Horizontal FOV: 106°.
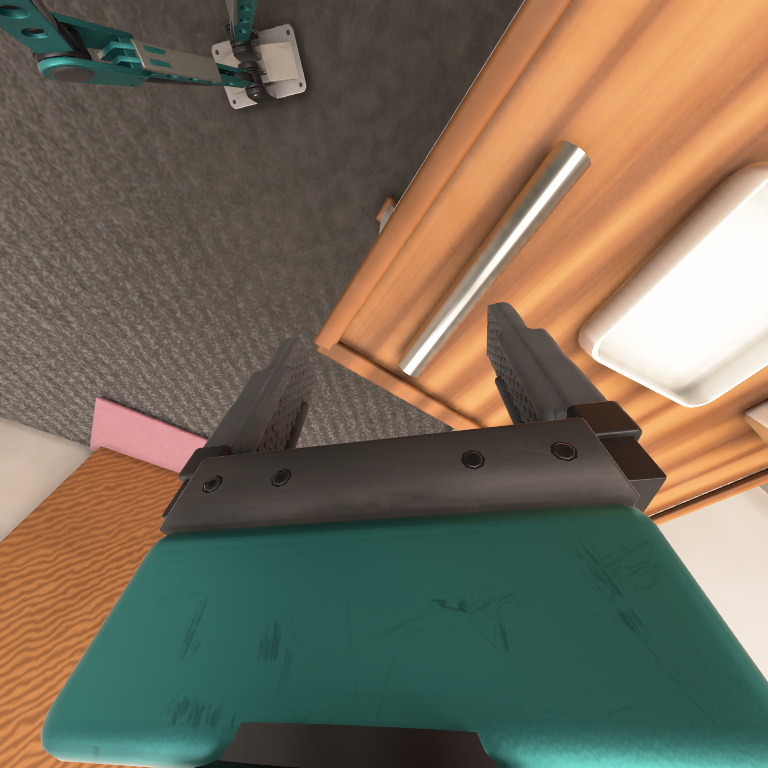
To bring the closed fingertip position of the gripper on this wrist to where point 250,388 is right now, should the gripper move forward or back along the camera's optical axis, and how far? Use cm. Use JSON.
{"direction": "back", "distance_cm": 3.4}

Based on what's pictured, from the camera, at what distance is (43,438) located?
1517mm

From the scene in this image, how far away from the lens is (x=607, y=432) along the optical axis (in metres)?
0.068

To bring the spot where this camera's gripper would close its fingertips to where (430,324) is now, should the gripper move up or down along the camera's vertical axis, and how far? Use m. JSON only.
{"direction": "up", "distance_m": 0.022}

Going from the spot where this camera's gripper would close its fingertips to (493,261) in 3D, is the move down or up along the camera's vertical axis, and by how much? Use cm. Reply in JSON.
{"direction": "up", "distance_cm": 5.5}

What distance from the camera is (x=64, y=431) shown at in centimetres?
153.6

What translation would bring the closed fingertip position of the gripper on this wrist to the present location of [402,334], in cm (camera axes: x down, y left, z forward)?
(-1.9, -1.0, 7.9)

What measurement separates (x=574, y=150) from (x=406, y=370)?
0.512 ft

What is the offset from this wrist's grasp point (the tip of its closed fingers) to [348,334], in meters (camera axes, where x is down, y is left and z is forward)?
(-0.019, 0.034, 0.079)

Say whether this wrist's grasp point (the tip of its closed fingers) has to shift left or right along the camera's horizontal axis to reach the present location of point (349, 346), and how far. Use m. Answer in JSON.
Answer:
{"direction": "left", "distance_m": 0.034}

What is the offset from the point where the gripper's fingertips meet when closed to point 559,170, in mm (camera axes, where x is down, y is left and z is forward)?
(-91, -87, -2)

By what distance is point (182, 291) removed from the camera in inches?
42.28

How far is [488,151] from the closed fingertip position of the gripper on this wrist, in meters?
0.123

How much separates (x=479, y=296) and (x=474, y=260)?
0.90 inches

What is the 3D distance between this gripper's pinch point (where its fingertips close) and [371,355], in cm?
9.3

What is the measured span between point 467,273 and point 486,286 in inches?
0.59

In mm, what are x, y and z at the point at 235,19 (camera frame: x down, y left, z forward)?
(-679, 276, 534)

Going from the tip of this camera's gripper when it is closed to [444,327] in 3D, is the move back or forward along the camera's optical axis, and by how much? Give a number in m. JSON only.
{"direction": "forward", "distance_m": 0.051}

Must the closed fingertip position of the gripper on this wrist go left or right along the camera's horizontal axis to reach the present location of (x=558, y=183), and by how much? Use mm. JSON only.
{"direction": "right", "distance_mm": 88}

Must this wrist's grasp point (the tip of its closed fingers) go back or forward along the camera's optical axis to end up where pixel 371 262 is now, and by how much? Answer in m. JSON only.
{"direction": "forward", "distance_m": 0.039}
